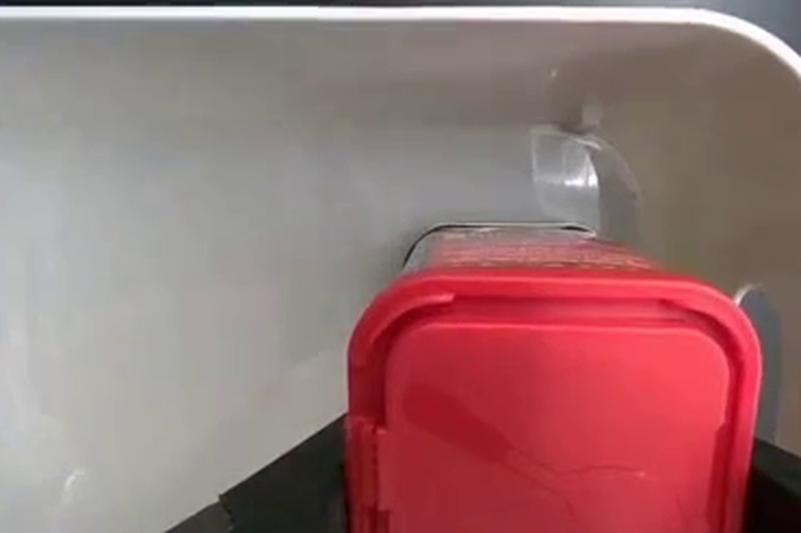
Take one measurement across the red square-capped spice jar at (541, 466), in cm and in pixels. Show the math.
Physical size ≈ 4.5 cm
Edge pixels: (347, 466), (747, 466)
Size in pixels = 747 - 347 = 400 px
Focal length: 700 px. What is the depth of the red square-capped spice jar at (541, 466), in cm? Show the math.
Depth = focal length × physical size / size in pixels = 700 × 4.5 / 400 = 7.9 cm
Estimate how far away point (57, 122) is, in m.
0.171
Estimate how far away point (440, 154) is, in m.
0.174
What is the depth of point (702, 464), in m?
0.078
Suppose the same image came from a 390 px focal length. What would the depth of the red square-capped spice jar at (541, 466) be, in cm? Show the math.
Depth = focal length × physical size / size in pixels = 390 × 4.5 / 400 = 4.4 cm
